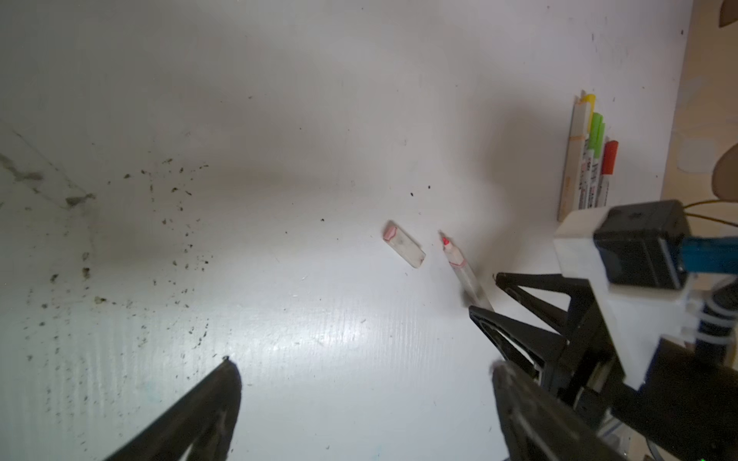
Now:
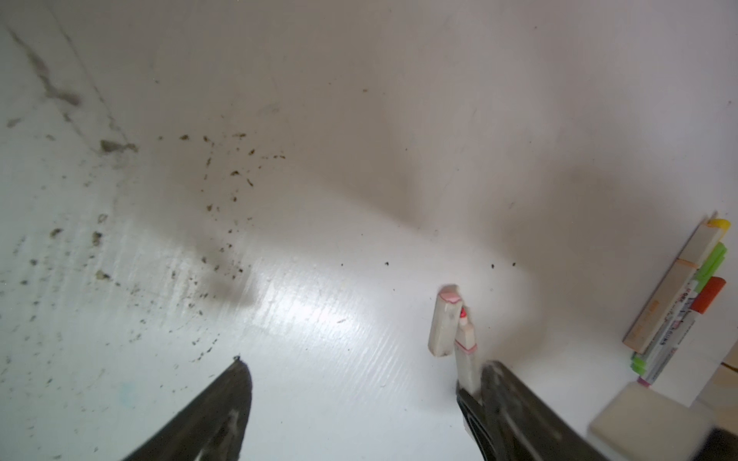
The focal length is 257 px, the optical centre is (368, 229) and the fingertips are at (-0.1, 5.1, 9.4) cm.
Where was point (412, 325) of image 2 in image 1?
[366, 262]
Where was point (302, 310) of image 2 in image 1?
[269, 278]
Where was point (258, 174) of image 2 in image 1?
[192, 184]
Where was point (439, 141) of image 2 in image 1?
[324, 115]
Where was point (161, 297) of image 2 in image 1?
[151, 303]
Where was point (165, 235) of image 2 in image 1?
[137, 253]
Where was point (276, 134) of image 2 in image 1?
[195, 151]
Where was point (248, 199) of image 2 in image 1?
[192, 206]
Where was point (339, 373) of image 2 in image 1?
[322, 320]
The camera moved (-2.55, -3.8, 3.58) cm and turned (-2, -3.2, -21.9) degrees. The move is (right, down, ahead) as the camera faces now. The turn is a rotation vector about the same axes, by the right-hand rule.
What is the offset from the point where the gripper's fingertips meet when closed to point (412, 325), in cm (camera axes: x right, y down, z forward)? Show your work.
Same point in image 1: (366, 262)
Lens distortion: small
With the camera's turn undone = (366, 262) rotated by (2, 3.2, 21.9) degrees = (370, 253)
Disparity in y = 253 − 325 = -72 px
Pixels from centre = 253 − 229 = 24 px
Depth = (focal length × move down − pixels from centre × move ahead) ÷ disparity = (257 × (-3.8) − 24 × 3.58) ÷ (-72) = (-976.6 − 85.92) ÷ (-72) = -1062.52 ÷ (-72) = 14.8 cm
Right of the camera ≈ 2.5 cm
Down from the camera ≈ 5.1 cm
Offset = (right, down, depth) − fingertips = (2.5, 5.1, 14.8) − (-0.1, 5.1, 9.4) = (2.6, 0.0, 5.4) cm
Between the fingers? no
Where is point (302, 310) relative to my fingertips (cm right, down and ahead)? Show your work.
Same point in image 1: (269, 278)
Lens distortion: small
With the camera's turn undone = (269, 278) rotated by (2, 3.2, 21.9) degrees = (276, 231)
Disparity in y = 231 − 310 = -79 px
Pixels from centre = 231 − 229 = 2 px
Depth = (focal length × move down − pixels from centre × move ahead) ÷ disparity = (257 × (-3.8) − 2 × 3.58) ÷ (-79) = (-976.6 − 7.16) ÷ (-79) = -983.76 ÷ (-79) = 12.5 cm
Right of the camera ≈ -3.2 cm
Down from the camera ≈ 3.7 cm
Offset = (right, down, depth) − fingertips = (-3.2, 3.7, 12.5) − (-0.1, 5.1, 9.4) = (-3.1, -1.4, 3.1) cm
Between the fingers? no
